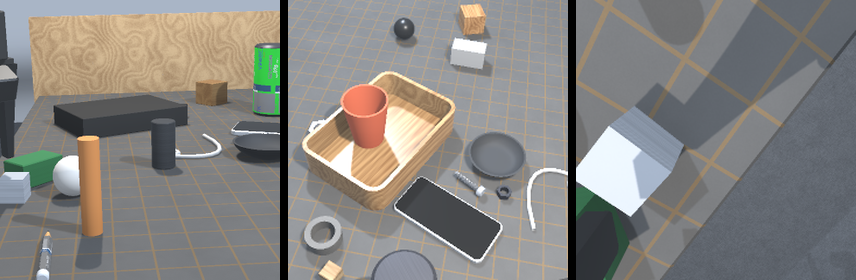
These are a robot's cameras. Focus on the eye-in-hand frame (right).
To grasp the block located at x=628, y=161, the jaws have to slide left.
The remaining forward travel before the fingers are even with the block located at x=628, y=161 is 1.8 centimeters.
